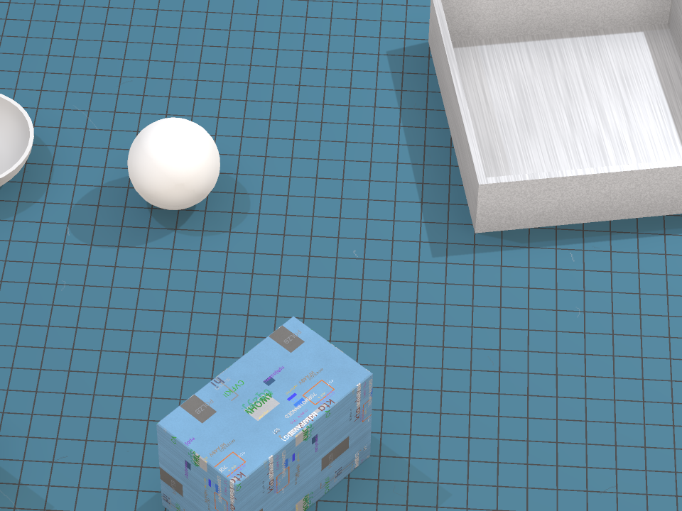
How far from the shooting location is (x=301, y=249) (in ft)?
5.573

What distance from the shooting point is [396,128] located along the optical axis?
1784mm

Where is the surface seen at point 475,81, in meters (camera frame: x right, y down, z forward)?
(0.103, -0.134, 1.815)

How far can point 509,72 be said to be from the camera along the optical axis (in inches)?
71.73

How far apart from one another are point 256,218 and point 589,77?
293mm

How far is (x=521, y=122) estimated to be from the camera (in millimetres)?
1785

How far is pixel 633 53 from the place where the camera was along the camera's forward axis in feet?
6.031

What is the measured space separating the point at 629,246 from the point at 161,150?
343mm

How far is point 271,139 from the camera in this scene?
1.774 meters

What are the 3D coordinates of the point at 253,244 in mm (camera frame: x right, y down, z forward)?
(-63, -8, 1701)

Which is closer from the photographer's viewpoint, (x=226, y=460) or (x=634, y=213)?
(x=226, y=460)

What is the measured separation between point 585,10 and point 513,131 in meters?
0.130

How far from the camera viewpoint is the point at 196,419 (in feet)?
4.862

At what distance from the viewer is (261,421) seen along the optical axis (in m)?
1.481

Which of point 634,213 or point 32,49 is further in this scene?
point 32,49

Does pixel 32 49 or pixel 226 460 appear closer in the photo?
pixel 226 460

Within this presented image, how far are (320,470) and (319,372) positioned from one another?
67 mm
